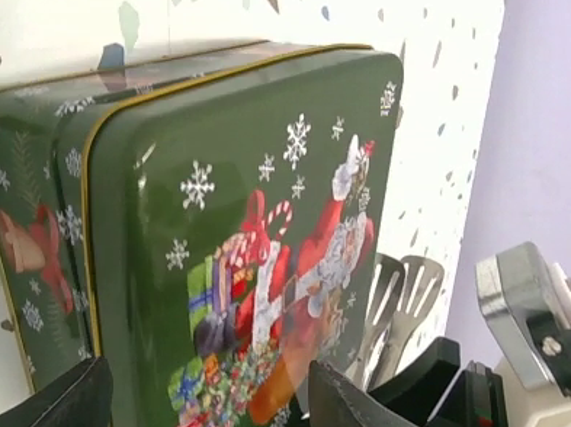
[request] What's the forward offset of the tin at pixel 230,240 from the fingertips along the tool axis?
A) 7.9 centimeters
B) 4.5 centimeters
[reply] B
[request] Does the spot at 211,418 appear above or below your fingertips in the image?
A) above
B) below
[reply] B
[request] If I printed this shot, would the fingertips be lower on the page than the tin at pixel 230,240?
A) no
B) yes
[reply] B
